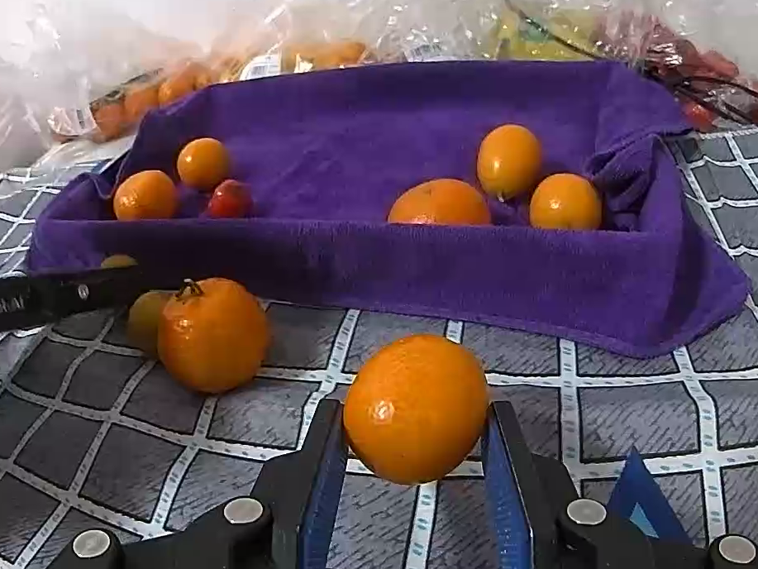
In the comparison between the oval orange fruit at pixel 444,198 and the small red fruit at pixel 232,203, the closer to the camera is the oval orange fruit.
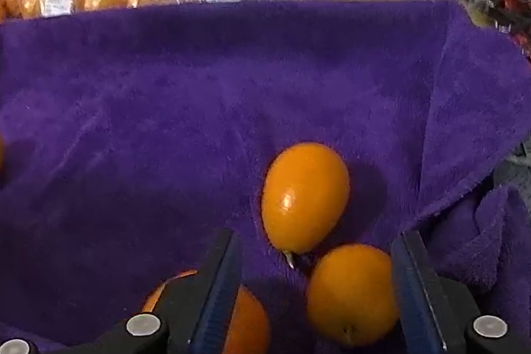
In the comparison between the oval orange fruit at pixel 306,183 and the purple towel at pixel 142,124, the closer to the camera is the oval orange fruit.
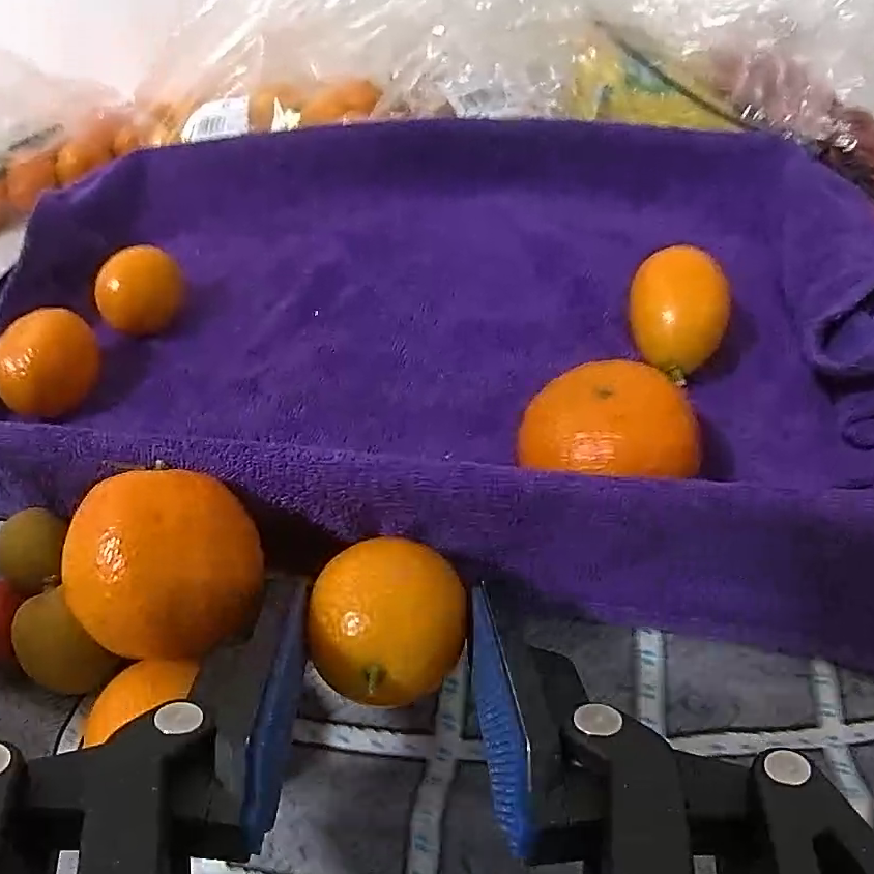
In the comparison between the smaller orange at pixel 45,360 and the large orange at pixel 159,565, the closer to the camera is the large orange.
